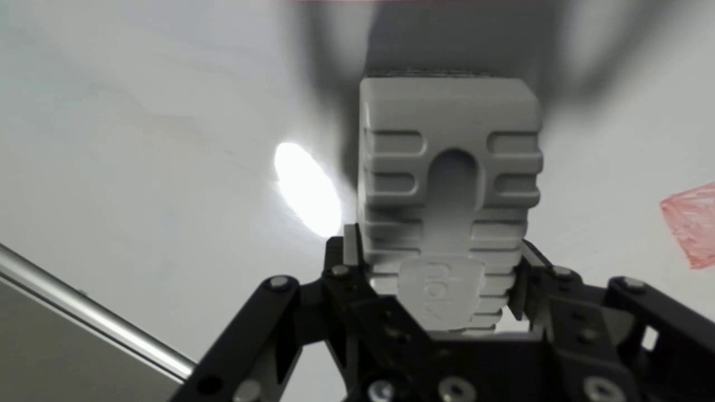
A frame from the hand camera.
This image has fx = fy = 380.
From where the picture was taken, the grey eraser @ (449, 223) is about 130 mm away.
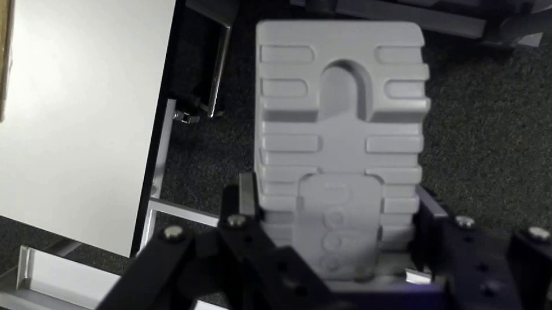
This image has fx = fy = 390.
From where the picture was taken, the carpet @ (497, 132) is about 1105 mm away.
